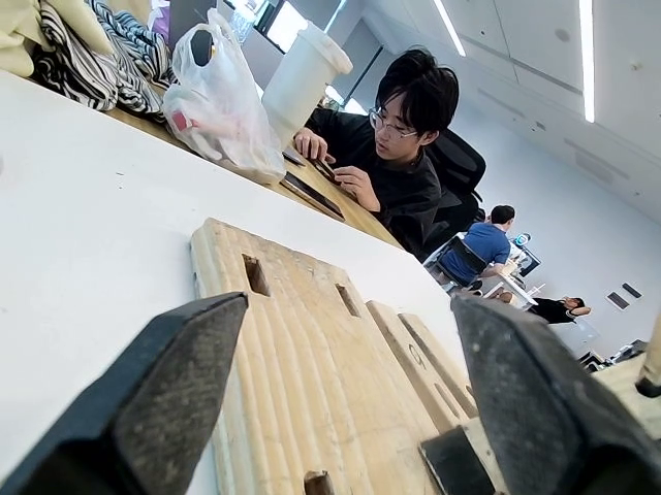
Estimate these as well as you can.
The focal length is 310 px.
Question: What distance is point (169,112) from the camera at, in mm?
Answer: 368 mm from the camera.

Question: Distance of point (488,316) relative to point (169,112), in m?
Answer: 0.423 m

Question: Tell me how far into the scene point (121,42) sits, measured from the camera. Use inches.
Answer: Looks like 14.2 in.

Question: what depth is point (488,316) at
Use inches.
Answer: About 3.0 in.

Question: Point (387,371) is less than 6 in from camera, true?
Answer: no

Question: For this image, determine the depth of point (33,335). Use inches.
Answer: The depth is 4.7 in.

